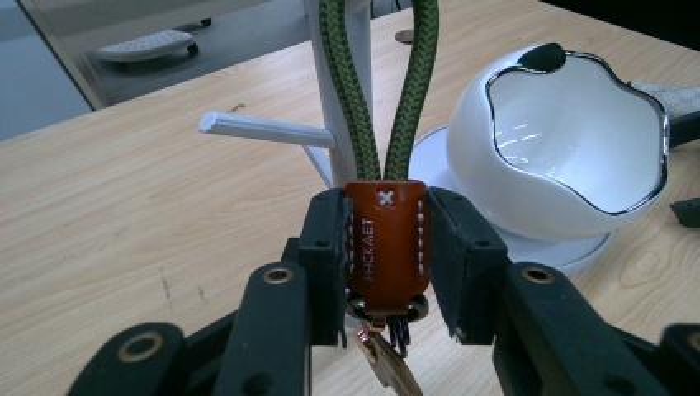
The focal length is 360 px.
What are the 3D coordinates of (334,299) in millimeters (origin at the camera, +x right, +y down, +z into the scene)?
(-3, 22, 77)

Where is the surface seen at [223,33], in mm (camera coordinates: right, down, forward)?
(-655, -852, 1843)

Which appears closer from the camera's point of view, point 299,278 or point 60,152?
point 299,278

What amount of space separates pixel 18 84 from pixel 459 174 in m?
1.313

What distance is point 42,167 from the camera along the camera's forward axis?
1.142ft

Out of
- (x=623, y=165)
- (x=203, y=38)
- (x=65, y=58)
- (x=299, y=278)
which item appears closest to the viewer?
(x=299, y=278)

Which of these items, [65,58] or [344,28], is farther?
[65,58]

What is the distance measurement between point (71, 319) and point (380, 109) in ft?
1.053

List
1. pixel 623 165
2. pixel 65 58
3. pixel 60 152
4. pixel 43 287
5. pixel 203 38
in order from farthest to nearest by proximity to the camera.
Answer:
pixel 203 38 → pixel 65 58 → pixel 60 152 → pixel 43 287 → pixel 623 165

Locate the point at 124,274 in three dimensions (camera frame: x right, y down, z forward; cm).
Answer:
(-16.6, 5.6, 26.2)

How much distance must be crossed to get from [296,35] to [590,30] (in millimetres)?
1546

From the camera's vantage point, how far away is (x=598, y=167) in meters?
0.252

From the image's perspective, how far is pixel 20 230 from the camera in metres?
0.295

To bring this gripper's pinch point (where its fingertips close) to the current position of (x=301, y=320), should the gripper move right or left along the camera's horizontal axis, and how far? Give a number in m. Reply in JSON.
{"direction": "left", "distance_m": 0.018}

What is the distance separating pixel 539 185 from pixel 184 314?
235 millimetres

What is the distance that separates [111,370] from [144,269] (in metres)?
0.243

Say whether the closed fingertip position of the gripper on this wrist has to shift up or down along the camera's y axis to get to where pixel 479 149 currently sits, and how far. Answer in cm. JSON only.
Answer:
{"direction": "up", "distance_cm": 3.6}

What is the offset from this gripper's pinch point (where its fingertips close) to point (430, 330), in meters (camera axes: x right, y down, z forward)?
(0.041, 0.076, 0.113)

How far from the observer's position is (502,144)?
0.919ft

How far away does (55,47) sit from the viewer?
1.046 m

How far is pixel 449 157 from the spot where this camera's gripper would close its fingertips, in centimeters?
15.0

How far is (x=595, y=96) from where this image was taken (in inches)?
10.08

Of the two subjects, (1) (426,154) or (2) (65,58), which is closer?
(1) (426,154)

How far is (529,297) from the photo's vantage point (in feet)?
0.211

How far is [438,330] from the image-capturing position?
0.741 feet

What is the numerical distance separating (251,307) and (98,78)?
6.327 feet

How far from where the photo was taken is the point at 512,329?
71 millimetres
